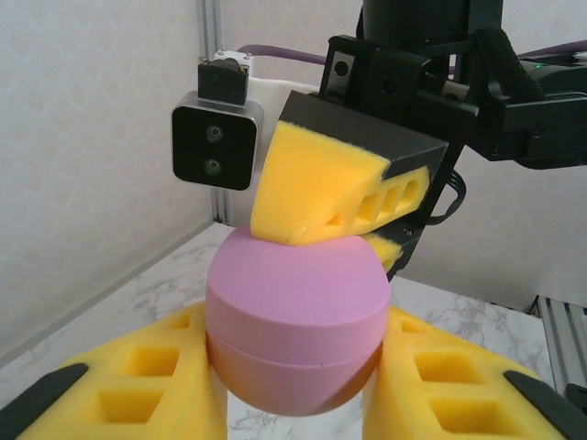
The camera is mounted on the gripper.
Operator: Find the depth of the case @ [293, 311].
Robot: Roughly 6.2 cm from the viewpoint.
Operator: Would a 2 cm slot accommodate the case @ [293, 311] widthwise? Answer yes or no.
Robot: No.
